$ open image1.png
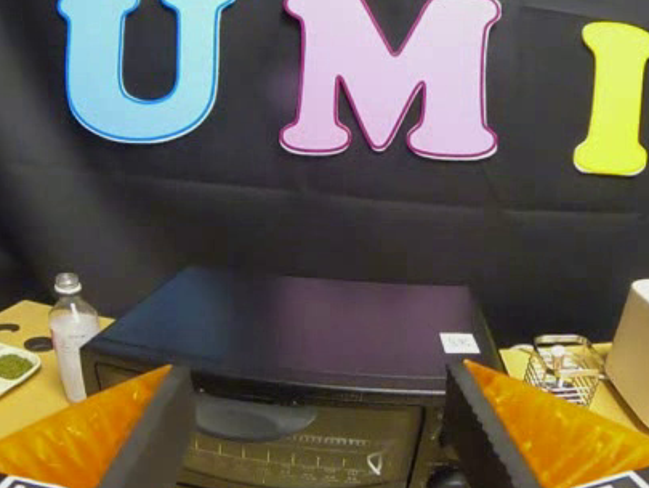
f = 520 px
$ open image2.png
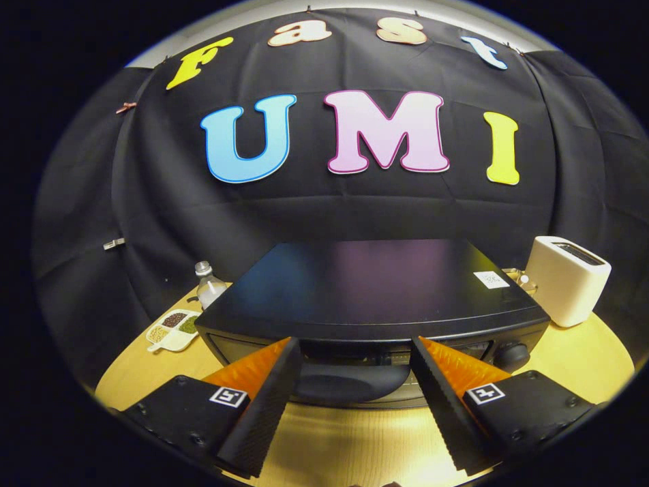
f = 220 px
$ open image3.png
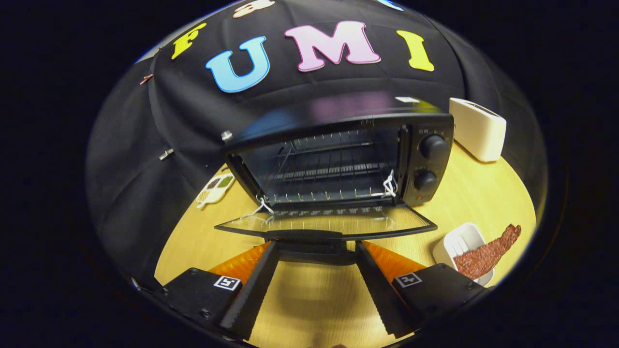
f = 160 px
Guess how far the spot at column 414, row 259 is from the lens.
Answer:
Approximately 17 cm.
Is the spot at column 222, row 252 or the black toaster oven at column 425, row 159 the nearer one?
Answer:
It's the black toaster oven at column 425, row 159.
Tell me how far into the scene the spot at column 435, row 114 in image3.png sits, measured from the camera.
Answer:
Roughly 12 cm from the viewpoint.
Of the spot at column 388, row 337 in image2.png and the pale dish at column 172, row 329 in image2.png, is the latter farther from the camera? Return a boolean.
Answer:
True
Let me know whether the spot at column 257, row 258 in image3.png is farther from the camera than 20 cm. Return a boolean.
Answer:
False
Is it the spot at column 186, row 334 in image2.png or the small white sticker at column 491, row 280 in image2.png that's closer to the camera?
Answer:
Pretty sure it's the small white sticker at column 491, row 280 in image2.png.
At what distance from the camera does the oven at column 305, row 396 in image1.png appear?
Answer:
The oven at column 305, row 396 in image1.png sits about 34 cm away.
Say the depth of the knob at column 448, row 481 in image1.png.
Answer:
Maybe 35 cm.
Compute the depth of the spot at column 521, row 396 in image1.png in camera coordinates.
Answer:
Maybe 12 cm.
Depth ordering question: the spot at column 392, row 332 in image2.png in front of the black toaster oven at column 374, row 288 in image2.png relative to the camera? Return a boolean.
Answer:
True
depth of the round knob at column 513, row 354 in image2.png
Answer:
The depth is 11 cm.
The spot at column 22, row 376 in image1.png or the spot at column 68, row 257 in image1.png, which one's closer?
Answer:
The nearer one is the spot at column 22, row 376 in image1.png.
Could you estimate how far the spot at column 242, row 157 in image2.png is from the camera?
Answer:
I'd estimate 59 cm.
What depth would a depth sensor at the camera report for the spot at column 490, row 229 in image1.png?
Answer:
83 cm, roughly.
